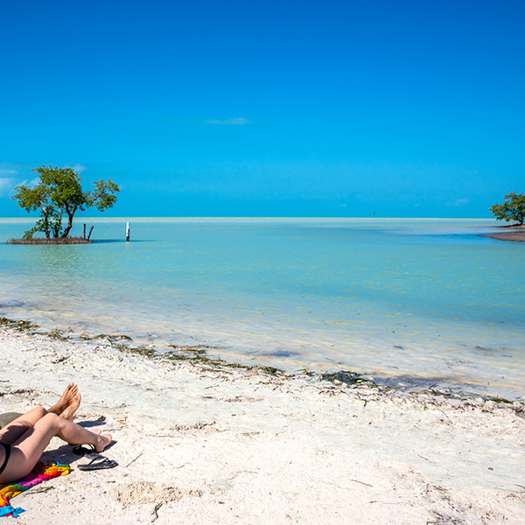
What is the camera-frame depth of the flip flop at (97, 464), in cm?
445.7
